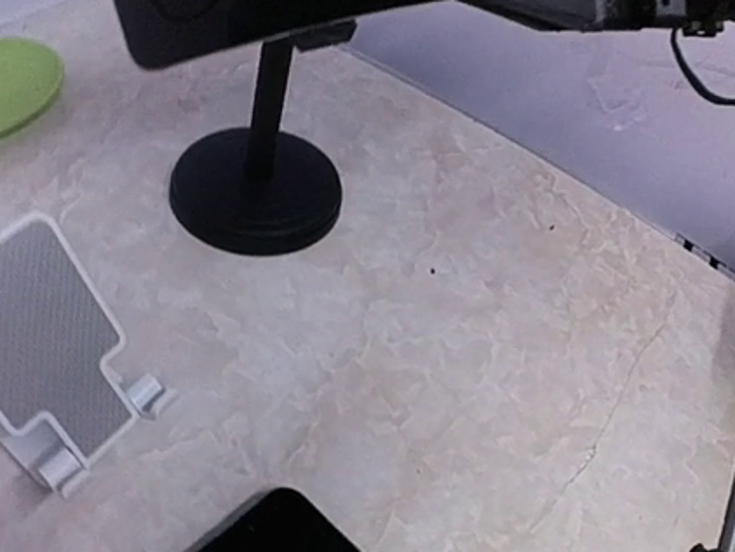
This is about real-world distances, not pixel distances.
* **the spot at pixel (492, 528) → the spot at pixel (6, 11) length:** 61.8cm.
* **viewer distance to the spot at pixel (157, 35):** 23.2cm.
* **distance from camera to the spot at pixel (227, 390):** 29.9cm.
